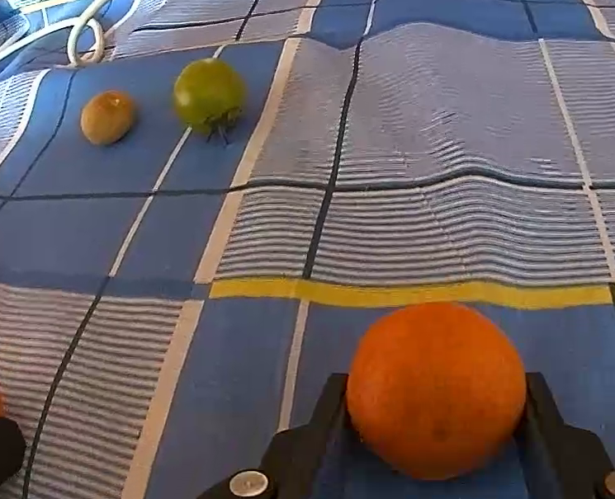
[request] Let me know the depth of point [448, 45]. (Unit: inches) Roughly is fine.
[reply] 9 in
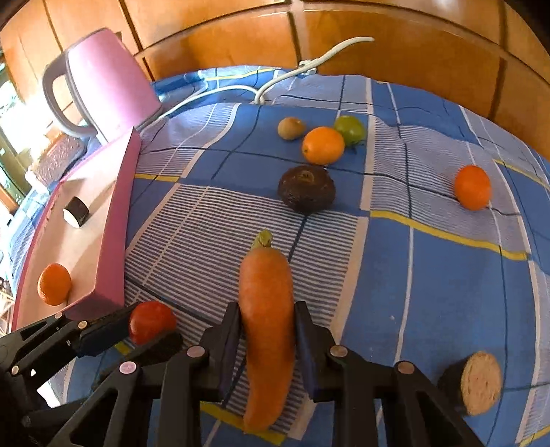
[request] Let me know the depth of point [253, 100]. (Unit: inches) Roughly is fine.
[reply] 13 in
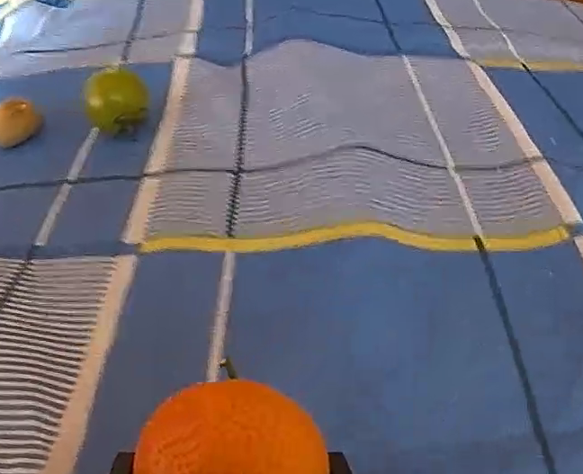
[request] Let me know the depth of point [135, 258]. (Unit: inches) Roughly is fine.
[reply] 8 in
